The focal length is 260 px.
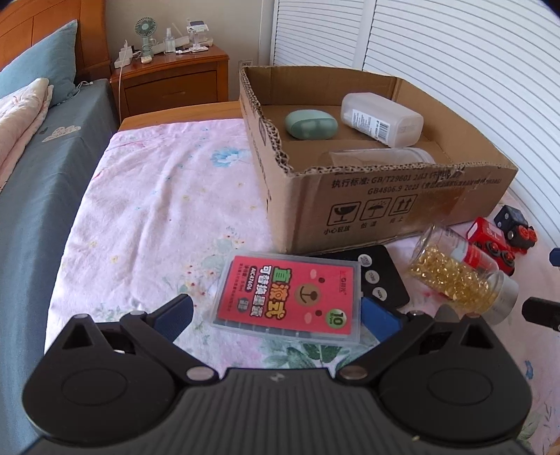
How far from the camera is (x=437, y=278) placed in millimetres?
159

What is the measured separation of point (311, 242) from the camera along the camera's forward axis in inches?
6.82

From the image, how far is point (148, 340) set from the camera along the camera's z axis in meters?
0.075

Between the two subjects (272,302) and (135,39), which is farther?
(135,39)

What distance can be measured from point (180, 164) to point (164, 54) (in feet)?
3.388

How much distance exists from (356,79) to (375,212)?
10.64 inches

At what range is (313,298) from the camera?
0.149 metres

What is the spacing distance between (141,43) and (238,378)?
134.3 cm

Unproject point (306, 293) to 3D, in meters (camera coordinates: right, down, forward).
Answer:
(0.018, 0.035, 0.152)

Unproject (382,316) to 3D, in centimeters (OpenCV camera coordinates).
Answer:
(4.9, 3.8, 11.1)

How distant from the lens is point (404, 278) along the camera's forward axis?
0.181 meters

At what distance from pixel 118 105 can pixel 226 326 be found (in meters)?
1.041

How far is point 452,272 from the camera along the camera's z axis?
149 mm

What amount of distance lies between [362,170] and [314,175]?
0.028 meters

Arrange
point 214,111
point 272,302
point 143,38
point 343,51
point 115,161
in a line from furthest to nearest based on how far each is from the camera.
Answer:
point 143,38, point 343,51, point 214,111, point 115,161, point 272,302

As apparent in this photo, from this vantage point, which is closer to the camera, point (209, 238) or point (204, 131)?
point (209, 238)

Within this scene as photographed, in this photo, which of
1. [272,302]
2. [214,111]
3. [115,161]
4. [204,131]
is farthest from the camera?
[214,111]

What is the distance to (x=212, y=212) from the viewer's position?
0.699 ft

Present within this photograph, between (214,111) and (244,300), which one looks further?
(214,111)

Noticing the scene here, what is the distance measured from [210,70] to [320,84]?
0.763 metres

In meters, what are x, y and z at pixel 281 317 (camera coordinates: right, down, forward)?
(0.003, 0.046, 0.143)

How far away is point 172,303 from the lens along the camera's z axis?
0.395 feet

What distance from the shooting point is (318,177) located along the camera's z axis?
12.9 cm
